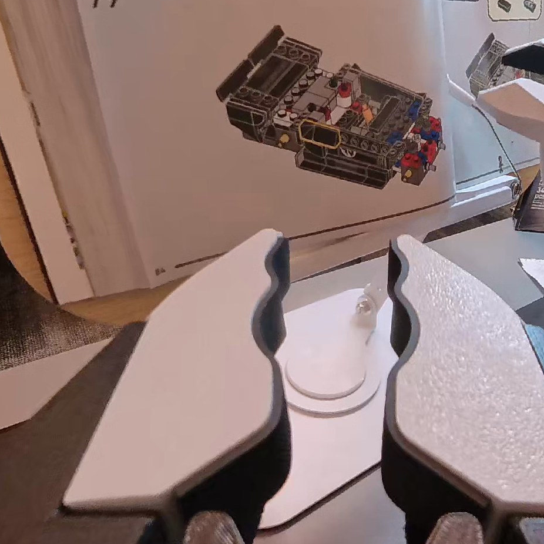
**Question:** Range to the point at (x=137, y=342)? Roughly is fine.
**Answer:** 4 inches

**Question:** How big is the depth gap between the point at (x=323, y=362) and the instruction booklet at pixel (x=254, y=51)? Roughly is fine.
**Answer:** 8 inches

**Question:** From the viewpoint of this shot, is the point at (x=136, y=248) under 3.2 inches away? Yes or no?
**Answer:** No

**Question:** Compute the depth of the point at (x=439, y=435) in camera coordinates. Roughly is fine.
**Answer:** 3 inches

**Question:** Range to the point at (x=450, y=359)? Roughly is fine.
**Answer:** 3 inches

**Question:** How far away from the viewer does the point at (x=375, y=215) sit? Roughly is fine.
**Answer:** 8 inches

**Question:** Find the depth of the point at (x=326, y=340). Roughly is fine.
**Answer:** 15 inches

